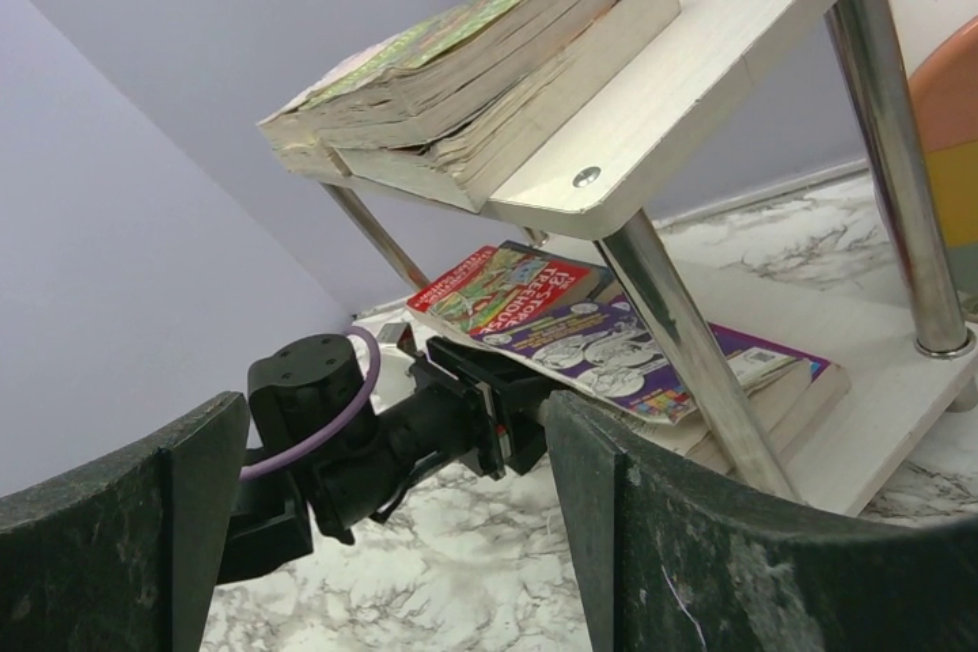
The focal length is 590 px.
### How far sideways must you move the gripper to be aligned with the metal tube at [633, 251]? I need it in centimeters. No need to be exact. Answer in a sentence.
Taken left-right from the claw, the metal tube at [633, 251] is located 10 centimeters right.

### What's the remaining forward stroke to the metal tube at [633, 251]? I need it in centimeters. No need to be exact. Answer in a sentence.
Depth-wise, along the approach, the metal tube at [633, 251] lies in front of the fingers by 10 centimeters.

